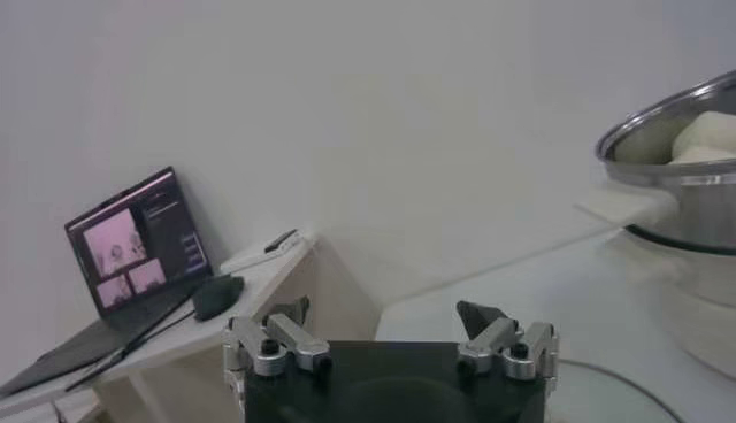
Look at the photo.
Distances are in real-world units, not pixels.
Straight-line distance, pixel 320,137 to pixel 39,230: seventy-seven centimetres.
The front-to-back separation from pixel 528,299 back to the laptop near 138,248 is twenty-six centimetres.
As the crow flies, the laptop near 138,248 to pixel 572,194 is ninety centimetres.
